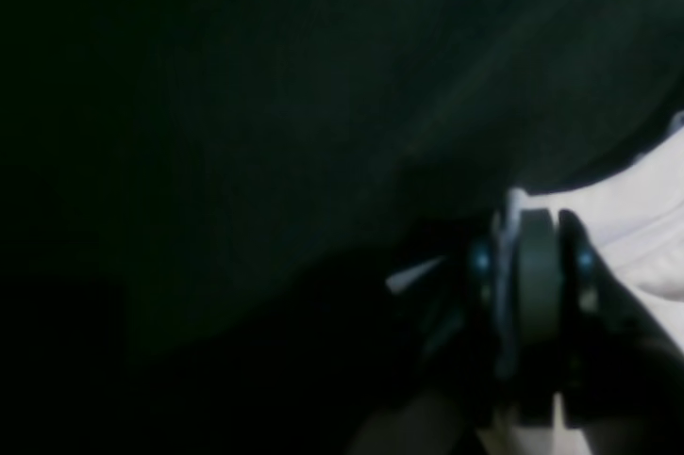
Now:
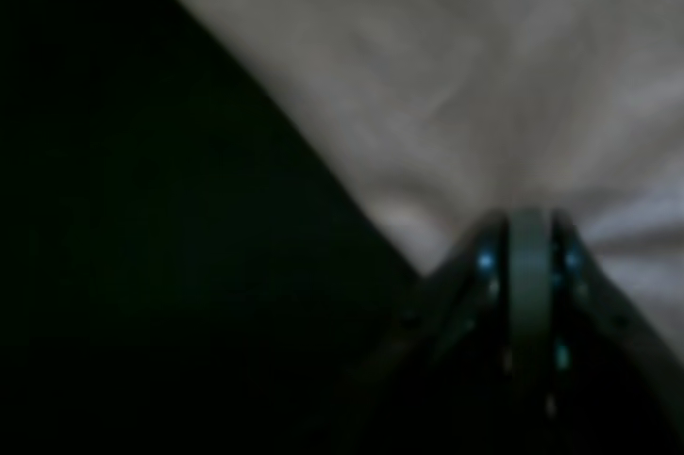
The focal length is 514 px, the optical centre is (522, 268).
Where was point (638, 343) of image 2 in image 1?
on the gripper
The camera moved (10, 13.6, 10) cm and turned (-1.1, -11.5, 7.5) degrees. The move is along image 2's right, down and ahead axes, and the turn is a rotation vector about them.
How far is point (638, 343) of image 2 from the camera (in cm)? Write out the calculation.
Match in image 1: it moves with the camera, so can't triangulate
Depth ≈ 8.0 cm
